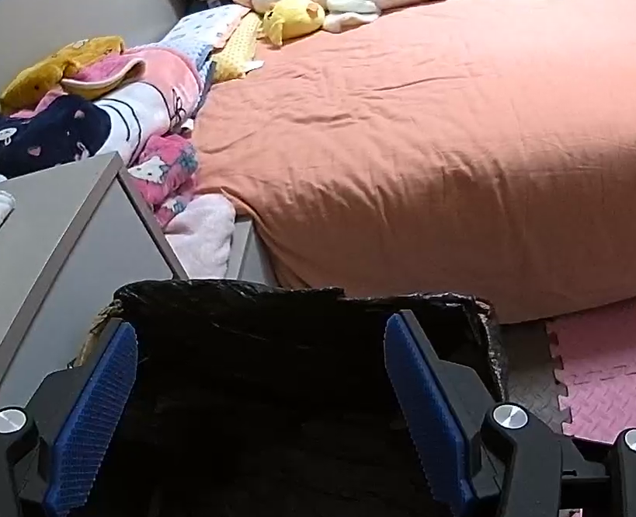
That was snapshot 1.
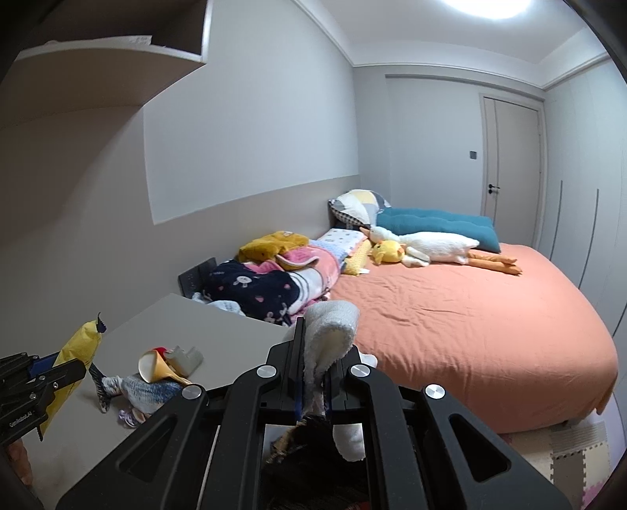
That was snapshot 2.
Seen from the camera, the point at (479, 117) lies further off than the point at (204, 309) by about 56.0 inches.
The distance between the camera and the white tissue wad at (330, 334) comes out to 3.3 inches.
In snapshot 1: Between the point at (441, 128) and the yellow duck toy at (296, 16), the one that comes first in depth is the point at (441, 128).
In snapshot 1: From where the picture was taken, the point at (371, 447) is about 17.4 inches away.
